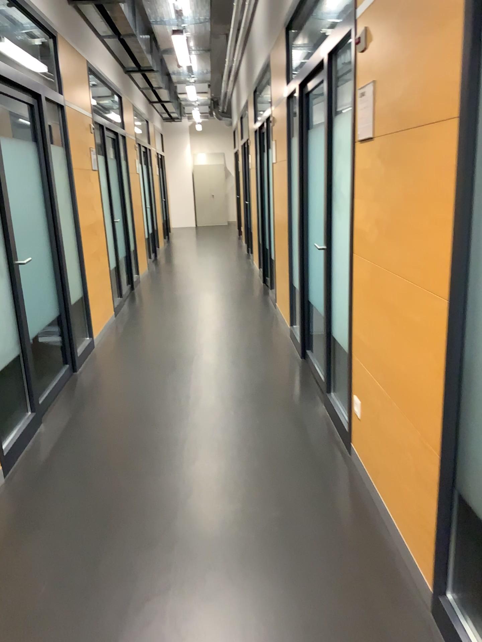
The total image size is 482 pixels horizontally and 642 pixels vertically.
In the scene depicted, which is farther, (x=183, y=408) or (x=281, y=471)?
(x=183, y=408)

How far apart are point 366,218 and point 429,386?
34.2 inches

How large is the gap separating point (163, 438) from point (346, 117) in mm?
2004

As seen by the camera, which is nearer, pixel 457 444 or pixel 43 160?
pixel 457 444

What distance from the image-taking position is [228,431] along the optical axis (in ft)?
10.3

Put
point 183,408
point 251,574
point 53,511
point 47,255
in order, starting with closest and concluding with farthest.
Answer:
1. point 251,574
2. point 53,511
3. point 183,408
4. point 47,255

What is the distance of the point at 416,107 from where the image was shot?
166 cm

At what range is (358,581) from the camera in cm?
194

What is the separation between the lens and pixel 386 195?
6.55 ft

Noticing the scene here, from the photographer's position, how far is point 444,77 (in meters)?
1.46

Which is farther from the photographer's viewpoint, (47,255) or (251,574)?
(47,255)

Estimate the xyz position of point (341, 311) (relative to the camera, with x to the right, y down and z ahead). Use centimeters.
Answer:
(54, -2, 283)

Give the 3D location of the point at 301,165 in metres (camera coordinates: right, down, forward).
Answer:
(0.45, -1.08, 3.88)

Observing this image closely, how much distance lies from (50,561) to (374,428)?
143 cm

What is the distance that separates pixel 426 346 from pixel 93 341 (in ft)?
12.2

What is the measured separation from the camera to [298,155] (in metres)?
3.96

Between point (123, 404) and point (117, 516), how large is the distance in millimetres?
1288

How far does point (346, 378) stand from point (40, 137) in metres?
2.84

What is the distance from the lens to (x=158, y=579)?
199 cm

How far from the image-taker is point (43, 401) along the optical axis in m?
3.54

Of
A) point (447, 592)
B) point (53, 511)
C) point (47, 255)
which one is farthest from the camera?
point (47, 255)

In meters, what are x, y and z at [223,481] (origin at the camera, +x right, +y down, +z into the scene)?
(-0.08, 0.83, 2.63)

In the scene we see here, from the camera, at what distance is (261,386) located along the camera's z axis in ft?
12.5
